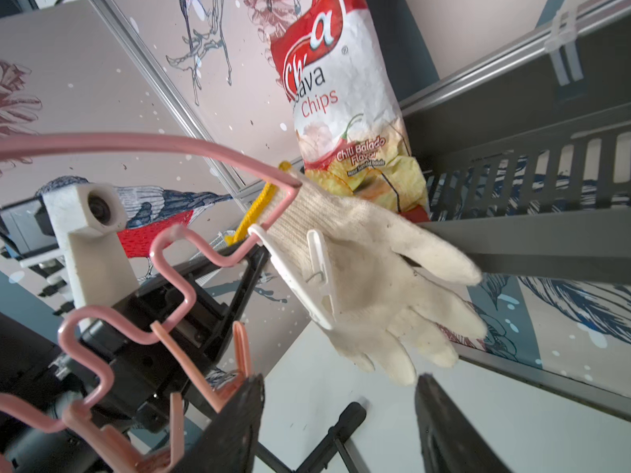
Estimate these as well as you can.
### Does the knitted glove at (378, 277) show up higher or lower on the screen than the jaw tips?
higher

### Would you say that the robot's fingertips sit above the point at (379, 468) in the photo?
yep

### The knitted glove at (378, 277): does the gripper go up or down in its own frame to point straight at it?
down

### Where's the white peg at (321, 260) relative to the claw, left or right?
left

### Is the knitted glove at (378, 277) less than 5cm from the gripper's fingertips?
nope

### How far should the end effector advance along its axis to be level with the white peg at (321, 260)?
90mm

